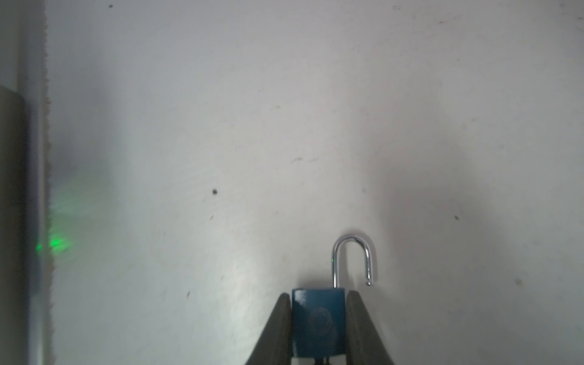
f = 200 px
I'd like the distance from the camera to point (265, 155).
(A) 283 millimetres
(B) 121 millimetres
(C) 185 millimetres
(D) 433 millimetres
B

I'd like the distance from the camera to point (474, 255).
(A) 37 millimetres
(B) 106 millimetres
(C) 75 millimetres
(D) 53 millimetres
B

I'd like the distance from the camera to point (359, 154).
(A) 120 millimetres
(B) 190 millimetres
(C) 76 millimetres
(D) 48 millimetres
A

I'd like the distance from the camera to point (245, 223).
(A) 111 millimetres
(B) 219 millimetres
A

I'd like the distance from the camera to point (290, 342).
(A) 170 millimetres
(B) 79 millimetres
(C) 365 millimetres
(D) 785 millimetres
B

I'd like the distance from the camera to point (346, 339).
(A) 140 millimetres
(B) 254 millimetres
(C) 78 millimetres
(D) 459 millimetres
C

